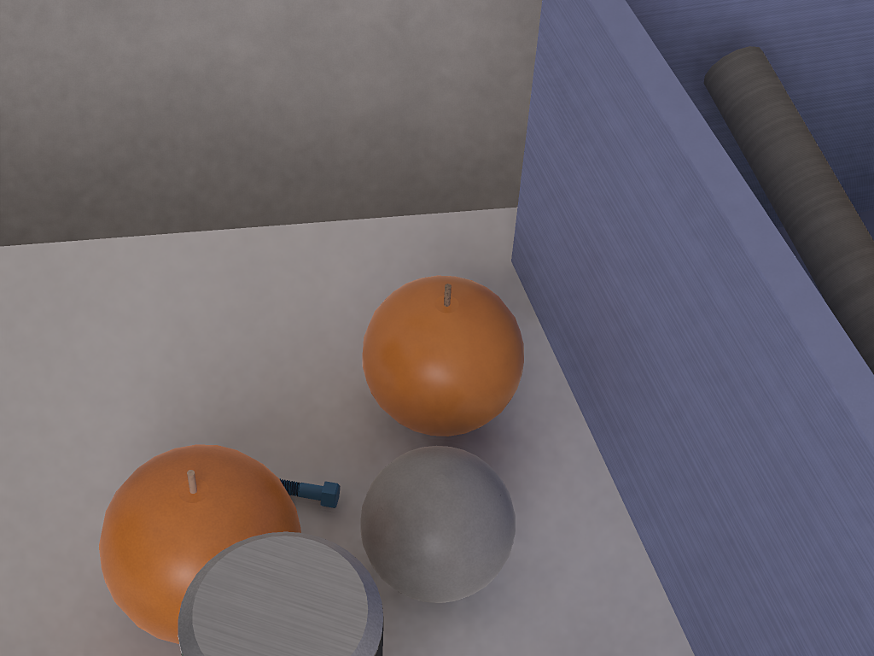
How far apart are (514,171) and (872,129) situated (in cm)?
36.2

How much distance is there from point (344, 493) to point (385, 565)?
0.212ft

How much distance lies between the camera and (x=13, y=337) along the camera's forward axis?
1.904 feet

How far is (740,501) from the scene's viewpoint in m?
0.428

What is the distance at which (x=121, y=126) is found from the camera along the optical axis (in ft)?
2.828

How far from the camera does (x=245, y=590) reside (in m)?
0.349

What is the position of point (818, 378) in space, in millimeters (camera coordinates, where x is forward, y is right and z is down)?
(365, 104, 14)

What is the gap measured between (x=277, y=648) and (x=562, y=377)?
265mm

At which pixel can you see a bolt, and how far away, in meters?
[314, 491], 0.524 meters

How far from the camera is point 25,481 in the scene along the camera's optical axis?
0.530 metres

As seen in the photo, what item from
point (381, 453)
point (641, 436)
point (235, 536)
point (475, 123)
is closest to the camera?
point (235, 536)

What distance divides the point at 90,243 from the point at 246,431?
0.135 meters

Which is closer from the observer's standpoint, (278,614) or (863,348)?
(278,614)

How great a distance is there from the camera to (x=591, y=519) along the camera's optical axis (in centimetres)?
53.0

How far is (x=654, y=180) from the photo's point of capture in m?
0.448

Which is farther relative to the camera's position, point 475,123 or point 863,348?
point 475,123

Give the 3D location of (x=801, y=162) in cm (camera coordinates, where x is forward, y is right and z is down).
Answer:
(48.5, 13.1, -6.0)

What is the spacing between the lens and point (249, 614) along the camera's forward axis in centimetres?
34.4
